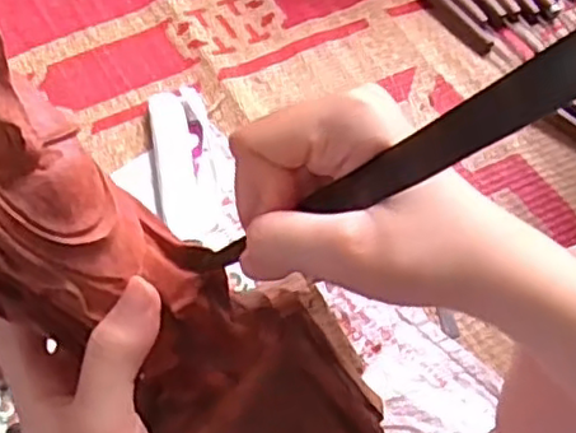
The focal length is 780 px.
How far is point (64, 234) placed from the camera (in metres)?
0.271

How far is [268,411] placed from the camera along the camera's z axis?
0.285 m

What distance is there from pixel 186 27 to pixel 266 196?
0.751m

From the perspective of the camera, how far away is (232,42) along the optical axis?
0.962m

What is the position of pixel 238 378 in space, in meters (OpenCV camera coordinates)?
(-0.019, 0.063, 0.303)

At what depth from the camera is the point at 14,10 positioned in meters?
1.042

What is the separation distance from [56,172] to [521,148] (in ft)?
2.170

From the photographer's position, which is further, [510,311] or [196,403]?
[196,403]

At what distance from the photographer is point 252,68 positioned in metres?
0.937

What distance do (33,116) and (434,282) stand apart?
0.474 feet

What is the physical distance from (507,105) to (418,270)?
6.0 centimetres

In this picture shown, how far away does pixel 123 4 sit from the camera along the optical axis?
101.3 cm

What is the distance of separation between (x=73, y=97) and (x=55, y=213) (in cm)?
70.9

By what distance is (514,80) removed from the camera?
0.229 meters

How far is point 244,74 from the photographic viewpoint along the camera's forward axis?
0.932 m

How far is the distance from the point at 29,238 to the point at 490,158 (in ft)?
2.173

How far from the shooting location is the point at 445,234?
0.255m

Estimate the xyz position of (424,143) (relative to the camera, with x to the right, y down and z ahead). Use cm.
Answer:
(4.3, -2.3, 24.7)

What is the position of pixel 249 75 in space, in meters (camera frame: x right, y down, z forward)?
(-0.042, -0.160, 0.929)
